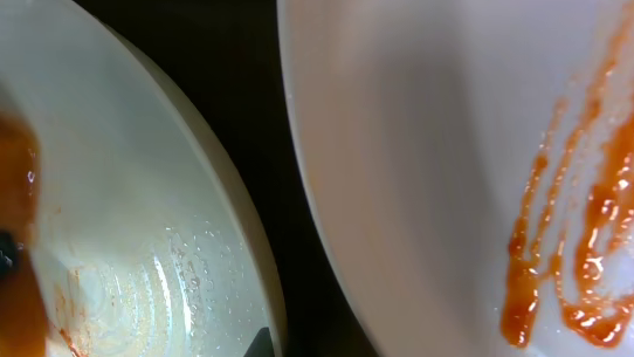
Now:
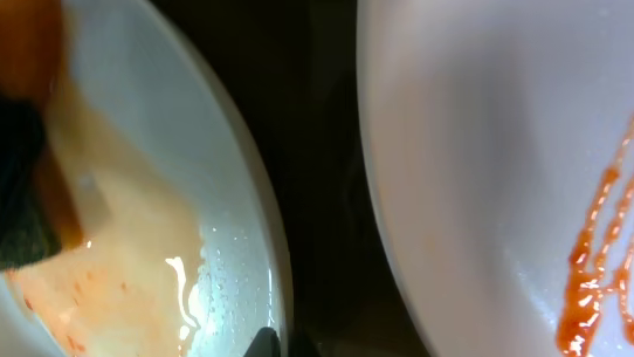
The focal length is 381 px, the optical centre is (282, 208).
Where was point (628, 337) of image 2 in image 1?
[565, 321]
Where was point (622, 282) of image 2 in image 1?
[557, 268]
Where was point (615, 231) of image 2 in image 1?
[548, 218]
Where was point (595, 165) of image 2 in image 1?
[526, 154]
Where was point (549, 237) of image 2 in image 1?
[488, 226]
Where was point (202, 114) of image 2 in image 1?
[155, 112]
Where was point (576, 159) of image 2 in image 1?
[508, 149]
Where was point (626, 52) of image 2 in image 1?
[546, 42]
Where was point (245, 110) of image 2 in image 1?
[197, 108]
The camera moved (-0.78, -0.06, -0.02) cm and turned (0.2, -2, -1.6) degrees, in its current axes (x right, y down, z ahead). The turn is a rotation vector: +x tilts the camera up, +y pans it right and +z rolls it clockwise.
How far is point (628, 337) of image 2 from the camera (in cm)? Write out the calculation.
In image 1: (565, 321)
Lens distortion: small
Without the rotation = (565, 321) rotated by (-0.2, 2, 1.6) degrees = (583, 334)
Shift in x = 583 - 628 = -45 px
Pixels from centre = 583 - 282 = 301 px
Depth = (focal length * move right - pixels from centre * move ahead) / shift = (381 * (-0.78) - 301 * (-0.02)) / (-45) = (-297.18 - (-6.02)) / (-45) = -291.16 / (-45) = 6.5 cm
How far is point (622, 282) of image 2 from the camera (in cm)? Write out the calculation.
In image 1: (557, 268)
Lens distortion: small
Without the rotation = (557, 268) rotated by (-0.2, 2, 1.6) degrees = (576, 279)
Shift in x = 576 - 622 = -46 px
Pixels from centre = 576 - 282 = 294 px
Depth = (focal length * move right - pixels from centre * move ahead) / shift = (381 * (-0.78) - 294 * (-0.02)) / (-46) = (-297.18 - (-5.88)) / (-46) = -291.3 / (-46) = 6.3 cm
